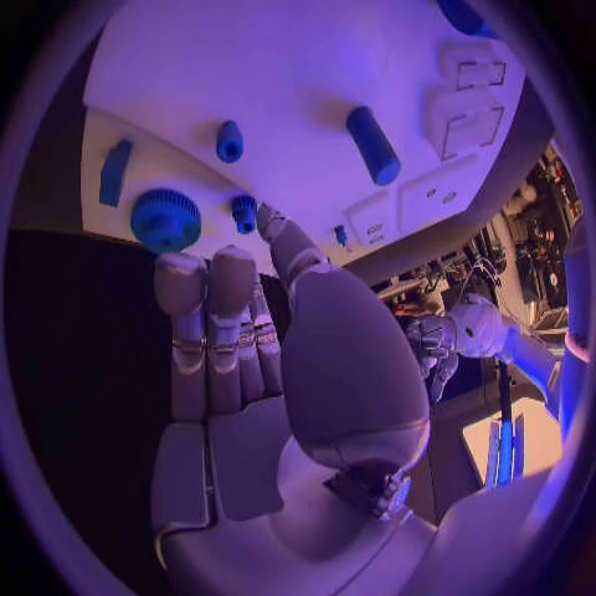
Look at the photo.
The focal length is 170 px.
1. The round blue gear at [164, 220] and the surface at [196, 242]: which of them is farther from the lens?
the surface at [196, 242]
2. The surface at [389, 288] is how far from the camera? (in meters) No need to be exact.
1.44 meters
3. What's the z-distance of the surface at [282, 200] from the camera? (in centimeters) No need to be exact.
13 centimeters
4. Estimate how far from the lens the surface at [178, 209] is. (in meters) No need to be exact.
0.10 meters
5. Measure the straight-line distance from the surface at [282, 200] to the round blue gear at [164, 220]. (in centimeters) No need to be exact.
10 centimeters
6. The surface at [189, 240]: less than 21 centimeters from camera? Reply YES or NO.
YES
